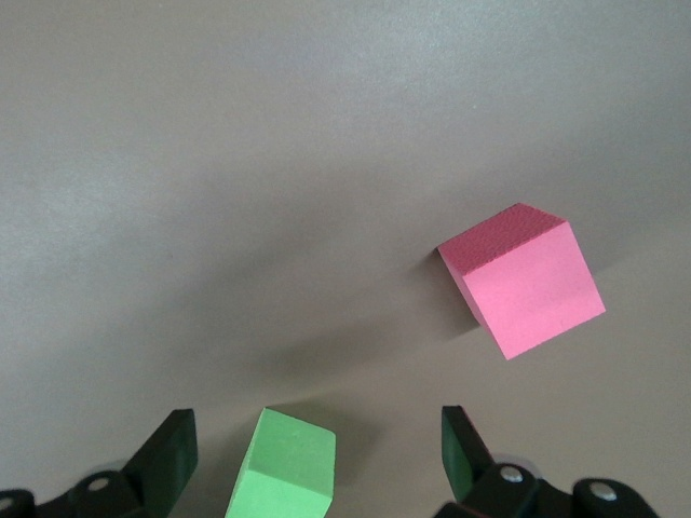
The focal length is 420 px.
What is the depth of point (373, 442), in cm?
32.2
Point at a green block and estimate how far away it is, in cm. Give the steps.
Location: (287, 472)
Edge pixels: (243, 461), (333, 492)
Size in pixels = sqrt((333 - 243)**2 + (492 - 461)**2) = 95 px
Real size ~ 6.1 cm
Depth = focal length * real size / size in pixels = 420 * 6.1 / 95 = 27.0 cm
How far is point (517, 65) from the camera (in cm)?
24.1
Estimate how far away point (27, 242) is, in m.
0.270
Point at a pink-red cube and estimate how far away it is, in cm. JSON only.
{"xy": [526, 284], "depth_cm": 21.9}
